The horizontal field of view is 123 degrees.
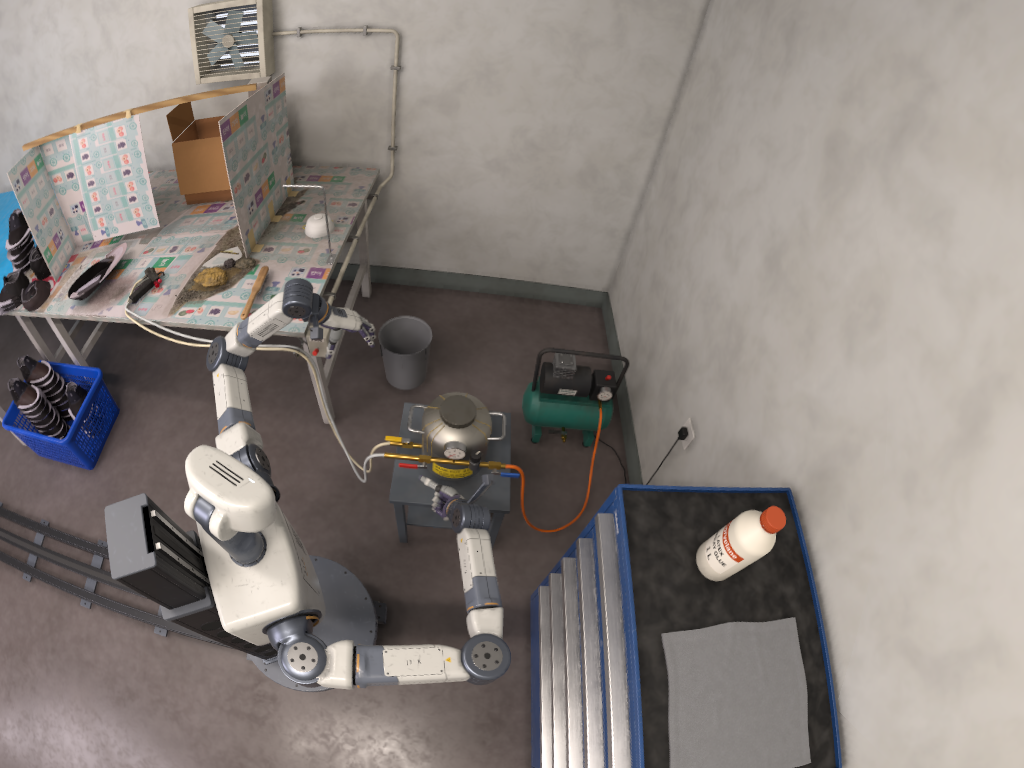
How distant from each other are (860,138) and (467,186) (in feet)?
5.821

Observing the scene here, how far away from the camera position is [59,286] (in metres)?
1.323

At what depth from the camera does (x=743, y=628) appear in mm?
777

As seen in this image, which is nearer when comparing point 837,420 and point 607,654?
point 607,654

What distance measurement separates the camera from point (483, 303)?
265.8 centimetres

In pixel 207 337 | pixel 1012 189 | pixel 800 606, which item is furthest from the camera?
pixel 207 337

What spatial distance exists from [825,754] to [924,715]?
0.792ft

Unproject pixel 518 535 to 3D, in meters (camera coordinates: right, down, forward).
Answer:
(0.026, 0.604, 1.845)

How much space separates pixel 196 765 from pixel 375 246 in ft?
8.364

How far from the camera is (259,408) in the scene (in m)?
2.005

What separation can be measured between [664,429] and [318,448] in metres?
1.440

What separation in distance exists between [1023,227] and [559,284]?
7.699 ft

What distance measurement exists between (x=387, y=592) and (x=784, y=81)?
2.148 meters

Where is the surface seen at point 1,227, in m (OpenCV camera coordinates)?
(-2.955, -0.906, 1.512)

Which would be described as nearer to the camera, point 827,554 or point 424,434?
point 827,554

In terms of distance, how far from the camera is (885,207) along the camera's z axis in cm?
73.2

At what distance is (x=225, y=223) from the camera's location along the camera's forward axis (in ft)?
5.472

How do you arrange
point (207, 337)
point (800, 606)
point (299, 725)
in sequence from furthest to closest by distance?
1. point (207, 337)
2. point (299, 725)
3. point (800, 606)

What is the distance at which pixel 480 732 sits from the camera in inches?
52.81

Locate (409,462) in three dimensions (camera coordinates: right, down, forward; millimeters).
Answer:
(-332, 254, 1511)

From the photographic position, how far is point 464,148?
6.640 feet

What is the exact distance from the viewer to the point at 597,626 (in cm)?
92.9
